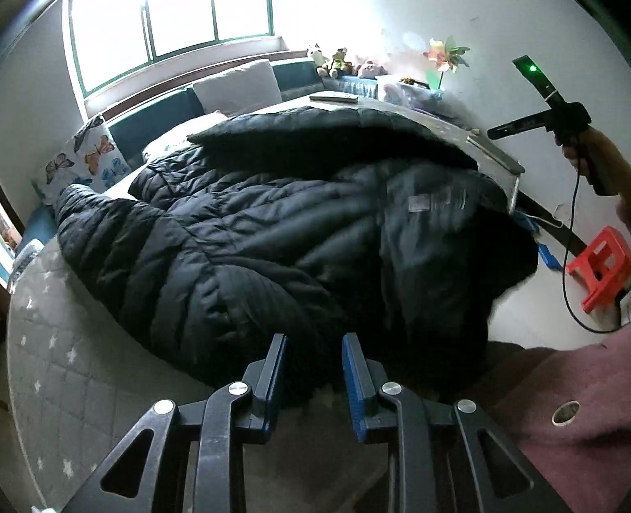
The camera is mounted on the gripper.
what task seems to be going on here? handling or folding a jacket
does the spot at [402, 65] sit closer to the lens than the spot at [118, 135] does No
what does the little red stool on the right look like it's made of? it looks like it's made of plastic.
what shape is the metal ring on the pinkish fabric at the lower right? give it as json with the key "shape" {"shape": "round"}
